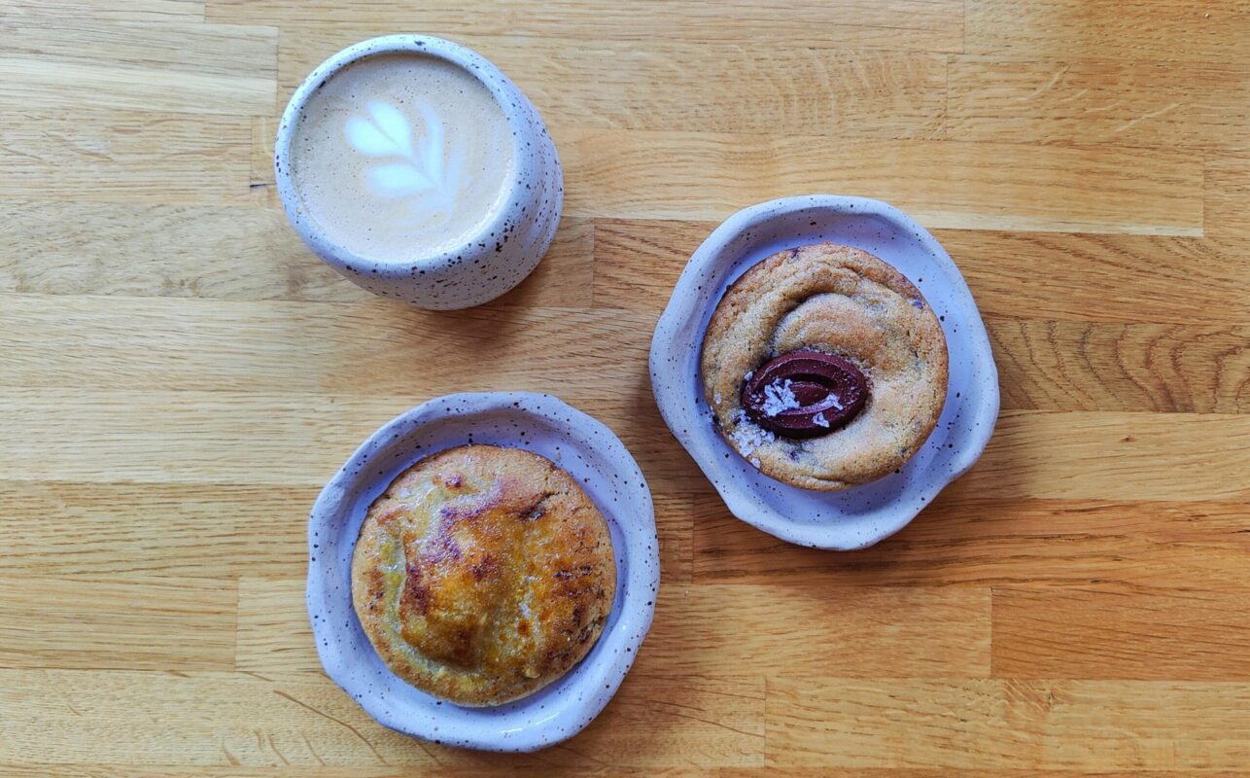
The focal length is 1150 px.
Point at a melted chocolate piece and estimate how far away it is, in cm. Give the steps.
Position in the image: (804, 394)
Edge pixels: (743, 401), (866, 388)
Apparent span = sqrt((866 - 743)^2 + (401 - 388)^2) = 124 px
Real span: about 4.1 cm
Depth = focal length * real span / apparent span = 1150 * 4.1 / 124 = 38.0 cm
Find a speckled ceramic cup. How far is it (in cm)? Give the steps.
Position in the image: (419, 170)
Edge pixels: (296, 90), (544, 253)
Apparent span = sqrt((544 - 296)^2 + (253 - 90)^2) = 297 px
Real span: about 8.9 cm
Depth = focal length * real span / apparent span = 1150 * 8.9 / 297 = 34.5 cm
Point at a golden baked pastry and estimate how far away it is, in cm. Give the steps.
Position in the image: (481, 573)
Edge pixels: (359, 616), (607, 530)
Apparent span = sqrt((607 - 359)^2 + (616 - 530)^2) = 262 px
Real span: about 8.6 cm
Depth = focal length * real span / apparent span = 1150 * 8.6 / 262 = 37.7 cm
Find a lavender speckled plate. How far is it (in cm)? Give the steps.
Position in the image: (498, 429)
Edge pixels: (405, 732), (563, 405)
Apparent span = sqrt((563 - 405)^2 + (732 - 405)^2) = 363 px
Real span: about 12.1 cm
Depth = focal length * real span / apparent span = 1150 * 12.1 / 363 = 38.3 cm
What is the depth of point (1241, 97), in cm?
42.9
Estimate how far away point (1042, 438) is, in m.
0.424
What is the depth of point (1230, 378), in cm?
42.9
